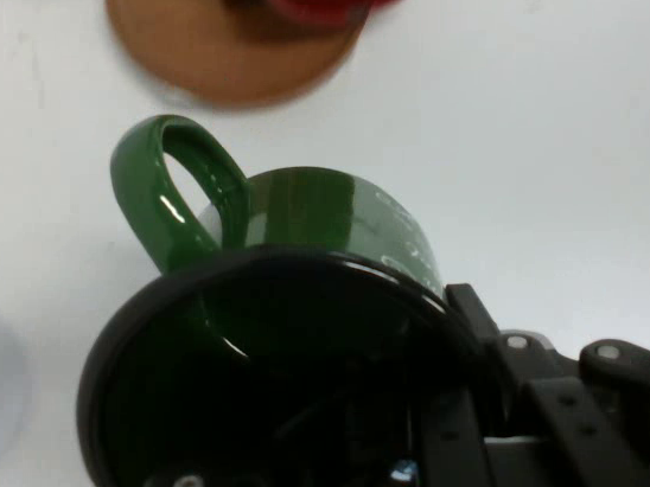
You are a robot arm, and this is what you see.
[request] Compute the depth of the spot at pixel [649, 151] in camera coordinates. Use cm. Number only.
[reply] 39.0
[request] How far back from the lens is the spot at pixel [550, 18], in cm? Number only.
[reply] 41.1
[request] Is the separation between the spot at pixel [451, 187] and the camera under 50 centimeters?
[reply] Yes.
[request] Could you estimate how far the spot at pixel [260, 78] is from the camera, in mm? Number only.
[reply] 394
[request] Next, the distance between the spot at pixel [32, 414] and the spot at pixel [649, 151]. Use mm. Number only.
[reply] 353
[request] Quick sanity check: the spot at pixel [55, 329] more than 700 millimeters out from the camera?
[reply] No.
